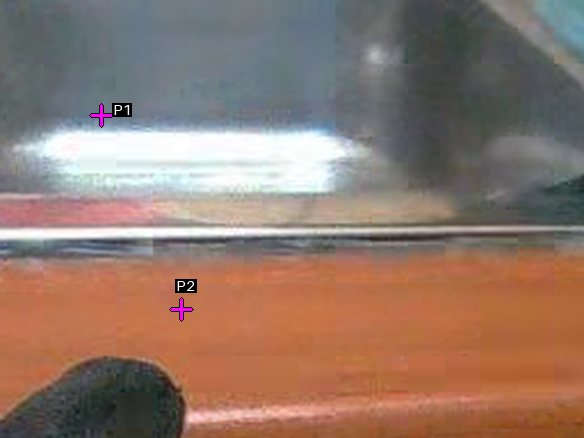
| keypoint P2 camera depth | 22.0 cm |
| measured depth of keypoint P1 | 61.6 cm |
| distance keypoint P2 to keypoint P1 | 41.5 cm |
